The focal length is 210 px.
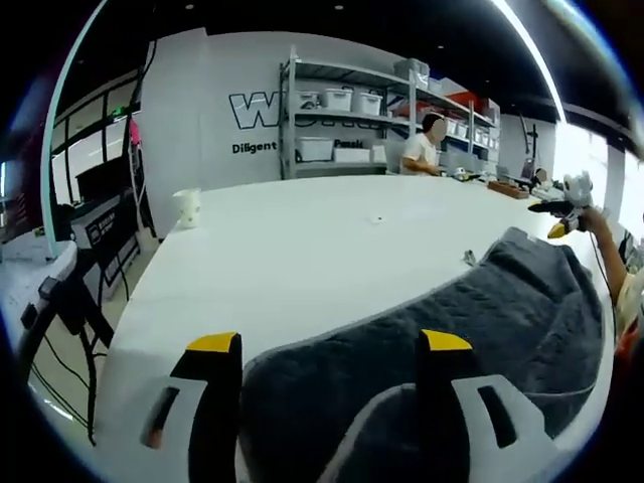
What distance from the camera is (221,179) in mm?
2272

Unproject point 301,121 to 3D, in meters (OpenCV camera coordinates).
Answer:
(-0.306, -1.499, 2.369)

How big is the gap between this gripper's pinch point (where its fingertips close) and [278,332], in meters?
0.086

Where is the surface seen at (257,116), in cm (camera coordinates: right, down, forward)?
(-81.9, -148.5, 214.0)

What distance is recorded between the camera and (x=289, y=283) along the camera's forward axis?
0.262 metres

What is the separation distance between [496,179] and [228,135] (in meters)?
2.714

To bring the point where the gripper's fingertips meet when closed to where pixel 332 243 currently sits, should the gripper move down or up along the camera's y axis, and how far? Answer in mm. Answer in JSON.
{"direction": "up", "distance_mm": 47}

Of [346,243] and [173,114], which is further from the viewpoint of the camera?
[173,114]

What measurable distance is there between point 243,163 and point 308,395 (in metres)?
2.606

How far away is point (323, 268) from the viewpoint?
0.293 m

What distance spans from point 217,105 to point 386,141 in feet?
6.441

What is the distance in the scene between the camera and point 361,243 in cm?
36.3

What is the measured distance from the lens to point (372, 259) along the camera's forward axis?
0.315 m

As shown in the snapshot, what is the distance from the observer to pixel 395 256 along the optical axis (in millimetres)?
322

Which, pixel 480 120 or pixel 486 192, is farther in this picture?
pixel 480 120

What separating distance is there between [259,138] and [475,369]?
2.693 metres

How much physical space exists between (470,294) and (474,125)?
4.708 meters

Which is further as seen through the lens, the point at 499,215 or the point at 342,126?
the point at 342,126

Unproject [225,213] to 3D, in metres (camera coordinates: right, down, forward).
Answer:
(-0.265, -0.071, 0.519)

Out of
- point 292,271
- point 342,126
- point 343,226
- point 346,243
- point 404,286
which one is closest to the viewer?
point 404,286

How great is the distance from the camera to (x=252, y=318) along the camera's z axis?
20.4cm

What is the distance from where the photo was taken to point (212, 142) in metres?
2.048

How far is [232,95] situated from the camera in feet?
6.244

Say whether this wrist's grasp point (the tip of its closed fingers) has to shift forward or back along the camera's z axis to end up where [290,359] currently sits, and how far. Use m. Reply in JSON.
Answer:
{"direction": "forward", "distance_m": 0.030}

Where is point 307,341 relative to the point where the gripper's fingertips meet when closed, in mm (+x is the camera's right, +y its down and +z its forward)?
(-14, 39, 51)

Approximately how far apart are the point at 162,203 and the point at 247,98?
5.329 ft

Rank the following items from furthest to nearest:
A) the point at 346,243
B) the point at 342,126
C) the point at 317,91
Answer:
the point at 342,126 > the point at 317,91 > the point at 346,243
